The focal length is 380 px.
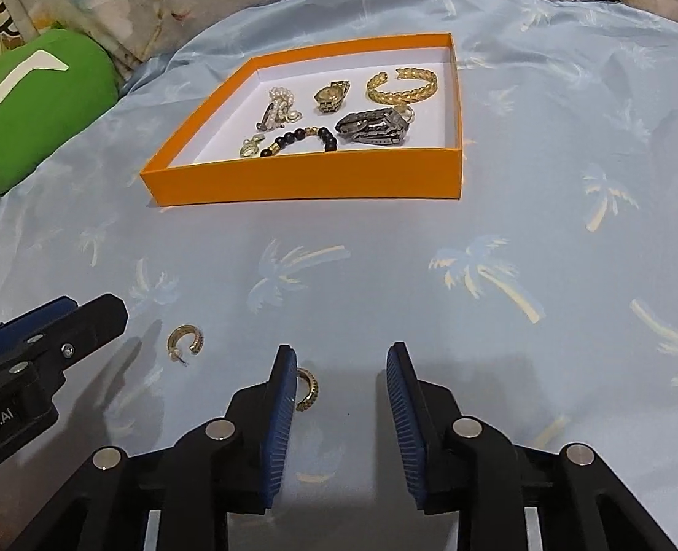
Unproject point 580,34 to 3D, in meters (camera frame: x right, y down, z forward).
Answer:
(0.241, -0.237, 0.264)

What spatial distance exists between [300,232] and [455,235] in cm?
7.9

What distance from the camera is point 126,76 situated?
20.86 inches

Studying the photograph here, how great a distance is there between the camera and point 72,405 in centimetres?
15.1

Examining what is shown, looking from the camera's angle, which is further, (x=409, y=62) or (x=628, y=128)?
(x=409, y=62)

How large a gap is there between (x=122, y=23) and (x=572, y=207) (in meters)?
0.655

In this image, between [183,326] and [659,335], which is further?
[183,326]

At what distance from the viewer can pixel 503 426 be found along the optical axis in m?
0.114

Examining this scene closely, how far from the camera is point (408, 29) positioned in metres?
0.322

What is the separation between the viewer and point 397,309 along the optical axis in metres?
0.156

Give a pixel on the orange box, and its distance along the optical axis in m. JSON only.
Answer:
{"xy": [301, 180], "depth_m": 0.207}

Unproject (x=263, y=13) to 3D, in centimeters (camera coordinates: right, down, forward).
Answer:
(-9.2, -31.5, 37.5)

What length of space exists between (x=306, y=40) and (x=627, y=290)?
1.330ft

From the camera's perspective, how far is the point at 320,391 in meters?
0.139

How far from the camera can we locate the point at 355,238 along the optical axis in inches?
7.38

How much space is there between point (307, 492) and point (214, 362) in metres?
0.070

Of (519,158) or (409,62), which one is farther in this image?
(409,62)

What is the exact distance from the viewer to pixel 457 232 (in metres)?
0.177
